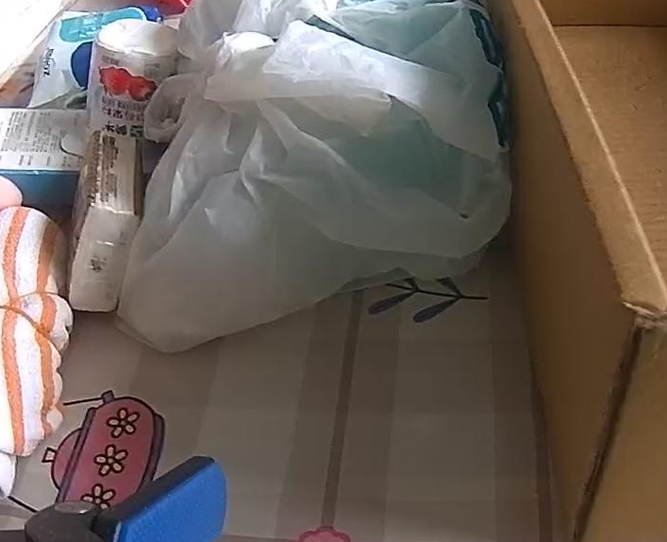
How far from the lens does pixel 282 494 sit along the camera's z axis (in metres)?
0.245

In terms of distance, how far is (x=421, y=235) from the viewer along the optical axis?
10.22 inches

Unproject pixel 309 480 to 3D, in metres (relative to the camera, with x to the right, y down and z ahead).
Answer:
(-0.010, 0.075, 0.248)

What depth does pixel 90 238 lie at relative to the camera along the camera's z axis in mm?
286

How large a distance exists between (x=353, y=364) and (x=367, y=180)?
0.076 m

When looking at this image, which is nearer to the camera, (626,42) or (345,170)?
(345,170)

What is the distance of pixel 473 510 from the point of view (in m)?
0.229

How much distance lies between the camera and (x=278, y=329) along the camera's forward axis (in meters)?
0.302

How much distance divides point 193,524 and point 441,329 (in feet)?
0.621

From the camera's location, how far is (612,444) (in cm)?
15.7

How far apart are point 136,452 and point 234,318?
0.222 ft

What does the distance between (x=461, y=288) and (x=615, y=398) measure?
0.160 metres

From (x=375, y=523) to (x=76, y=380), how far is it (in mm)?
150

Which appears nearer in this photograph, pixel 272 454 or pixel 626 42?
pixel 272 454

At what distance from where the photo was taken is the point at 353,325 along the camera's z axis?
29.8 cm

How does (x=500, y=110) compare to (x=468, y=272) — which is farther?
(x=468, y=272)

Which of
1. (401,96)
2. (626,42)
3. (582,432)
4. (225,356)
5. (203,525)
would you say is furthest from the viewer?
(626,42)

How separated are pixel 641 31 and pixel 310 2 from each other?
286 millimetres

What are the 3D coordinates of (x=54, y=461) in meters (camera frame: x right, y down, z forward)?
(-0.118, 0.076, 0.269)

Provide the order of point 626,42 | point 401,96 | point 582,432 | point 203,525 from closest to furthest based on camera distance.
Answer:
point 203,525, point 582,432, point 401,96, point 626,42

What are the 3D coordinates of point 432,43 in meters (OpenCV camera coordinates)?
(0.035, -0.085, 0.253)

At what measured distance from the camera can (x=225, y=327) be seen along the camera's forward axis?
0.953ft

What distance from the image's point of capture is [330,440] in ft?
0.848
